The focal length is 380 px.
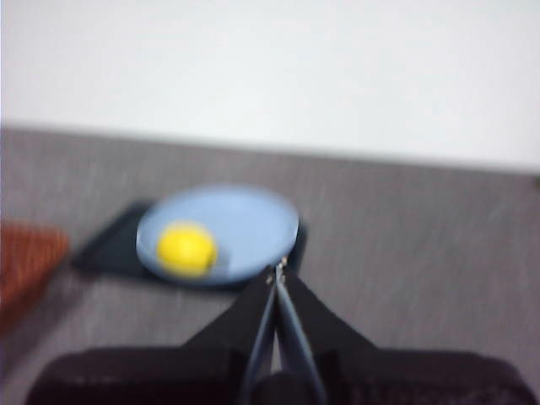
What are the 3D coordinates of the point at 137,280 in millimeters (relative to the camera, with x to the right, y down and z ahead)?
(-157, 90, 431)

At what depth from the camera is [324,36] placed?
69.7 cm

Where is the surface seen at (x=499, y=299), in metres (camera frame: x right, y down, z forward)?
(0.245, 0.108, 0.419)

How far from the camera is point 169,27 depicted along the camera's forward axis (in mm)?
743

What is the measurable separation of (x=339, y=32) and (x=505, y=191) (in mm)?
399

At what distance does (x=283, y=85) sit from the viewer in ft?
2.468

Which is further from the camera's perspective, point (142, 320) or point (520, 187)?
point (520, 187)

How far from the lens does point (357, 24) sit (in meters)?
0.677

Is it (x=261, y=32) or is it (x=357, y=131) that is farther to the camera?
(x=357, y=131)

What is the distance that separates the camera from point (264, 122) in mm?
797

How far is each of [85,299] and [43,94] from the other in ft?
2.161

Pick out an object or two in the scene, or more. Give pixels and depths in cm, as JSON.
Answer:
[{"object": "desk", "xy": [422, 254], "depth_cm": 48.9}, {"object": "plate", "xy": [245, 221], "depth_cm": 52.3}, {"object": "lemon", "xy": [186, 248], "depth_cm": 40.7}, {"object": "flat black tray", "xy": [105, 248], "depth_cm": 48.0}]

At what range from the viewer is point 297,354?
0.090m

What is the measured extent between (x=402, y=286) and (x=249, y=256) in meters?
0.181

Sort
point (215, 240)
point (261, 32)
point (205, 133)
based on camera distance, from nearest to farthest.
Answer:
point (215, 240) → point (261, 32) → point (205, 133)

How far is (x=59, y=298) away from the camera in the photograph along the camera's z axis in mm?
409

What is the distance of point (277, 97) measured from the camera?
76.6cm

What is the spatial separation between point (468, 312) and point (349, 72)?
483 mm
